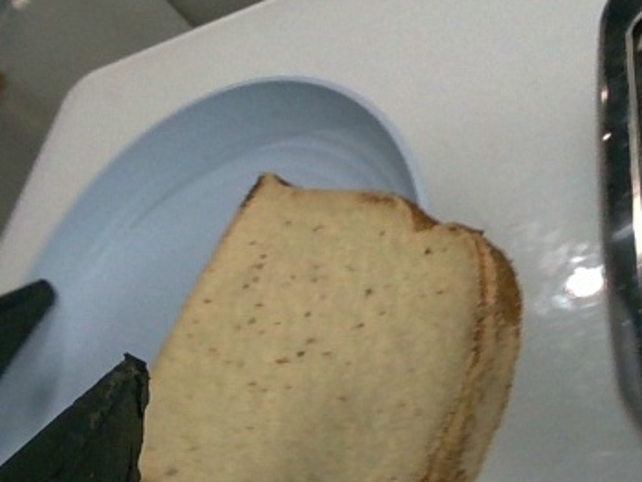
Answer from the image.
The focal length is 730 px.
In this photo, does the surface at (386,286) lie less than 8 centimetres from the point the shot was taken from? no
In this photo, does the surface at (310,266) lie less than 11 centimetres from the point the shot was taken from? no
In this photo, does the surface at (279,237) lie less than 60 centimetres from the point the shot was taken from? yes
